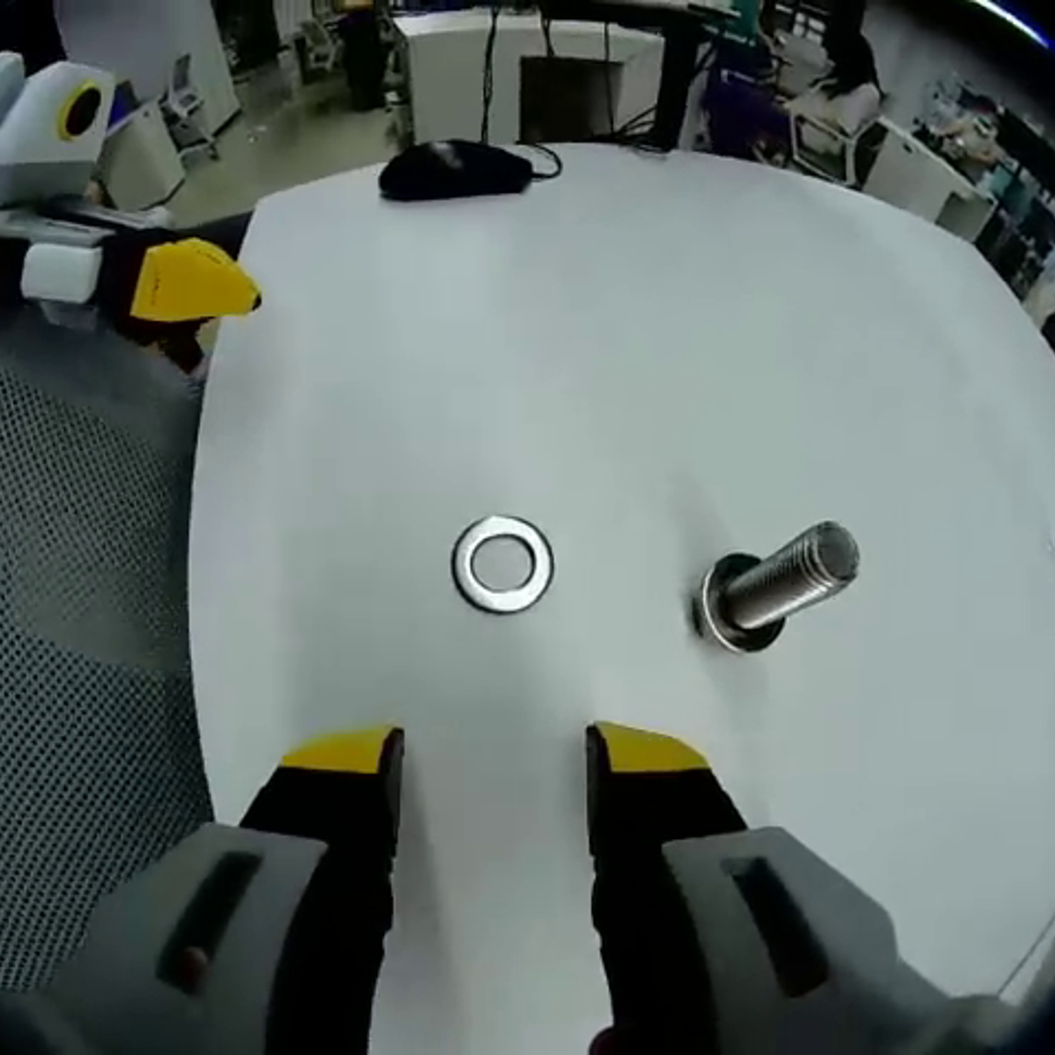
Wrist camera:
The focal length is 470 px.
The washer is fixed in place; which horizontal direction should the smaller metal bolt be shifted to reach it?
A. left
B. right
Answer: A. left
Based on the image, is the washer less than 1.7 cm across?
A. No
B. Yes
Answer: A. No
